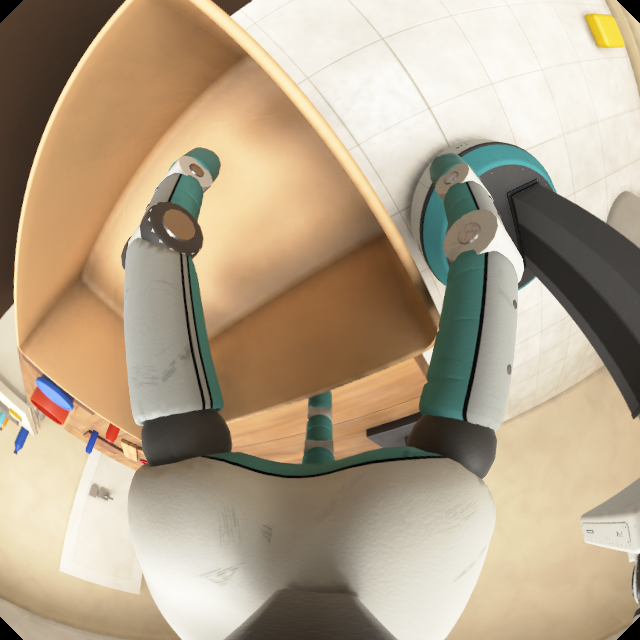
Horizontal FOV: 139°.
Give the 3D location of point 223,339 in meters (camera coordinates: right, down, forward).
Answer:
(-0.077, 0.015, 0.199)

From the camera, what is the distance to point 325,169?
0.131 m

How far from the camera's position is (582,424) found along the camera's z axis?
154.9 cm

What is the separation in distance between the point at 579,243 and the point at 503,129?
2.060 ft

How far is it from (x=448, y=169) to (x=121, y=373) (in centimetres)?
26.7

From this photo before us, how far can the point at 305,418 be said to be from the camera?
13.71 inches

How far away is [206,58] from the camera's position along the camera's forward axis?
0.210 feet

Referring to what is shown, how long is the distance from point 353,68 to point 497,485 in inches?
126.77

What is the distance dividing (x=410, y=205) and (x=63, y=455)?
374.7 centimetres

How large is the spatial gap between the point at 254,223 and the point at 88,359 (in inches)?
7.09

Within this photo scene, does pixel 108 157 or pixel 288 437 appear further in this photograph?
pixel 288 437

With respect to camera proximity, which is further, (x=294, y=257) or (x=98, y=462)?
(x=98, y=462)

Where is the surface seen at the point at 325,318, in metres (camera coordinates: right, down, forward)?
(0.003, -0.001, 0.132)

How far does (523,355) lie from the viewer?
1481 millimetres

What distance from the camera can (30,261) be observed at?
70 millimetres

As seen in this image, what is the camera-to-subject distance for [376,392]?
11.87 inches

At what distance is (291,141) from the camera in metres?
0.120

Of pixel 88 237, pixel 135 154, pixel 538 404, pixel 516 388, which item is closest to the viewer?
pixel 135 154

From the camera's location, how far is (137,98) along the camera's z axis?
5.7 centimetres

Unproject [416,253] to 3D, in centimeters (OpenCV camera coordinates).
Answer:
(40.7, -28.1, 103.6)

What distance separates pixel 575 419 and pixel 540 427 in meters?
0.423

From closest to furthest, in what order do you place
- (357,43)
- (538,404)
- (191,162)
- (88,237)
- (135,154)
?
(191,162)
(135,154)
(88,237)
(357,43)
(538,404)

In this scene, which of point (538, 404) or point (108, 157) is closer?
point (108, 157)
